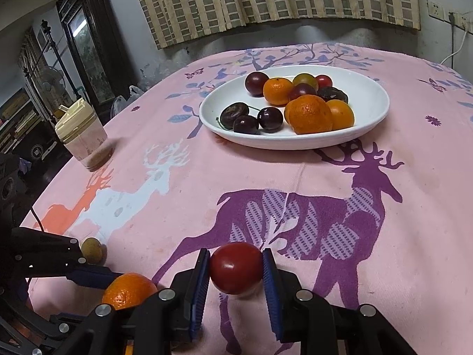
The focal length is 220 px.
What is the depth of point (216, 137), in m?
0.264
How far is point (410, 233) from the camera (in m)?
0.121
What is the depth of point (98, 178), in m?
0.293
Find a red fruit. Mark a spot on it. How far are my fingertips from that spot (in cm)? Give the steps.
Where the fingertips would meet: pixel (238, 259), depth ≈ 12.9 cm
Red fruit: pixel (235, 268), depth ≈ 10.8 cm
Forward = object depth − fingertip depth = 10.8 − 12.9 = -2.1 cm
Right of the fingertips ≈ -0.1 cm
Down from the fingertips ≈ -0.1 cm
Straight-line distance = √(forward² + right² + down²) = √((-2.1)² + (-0.1)² + (-0.1)²) = 2.1 cm
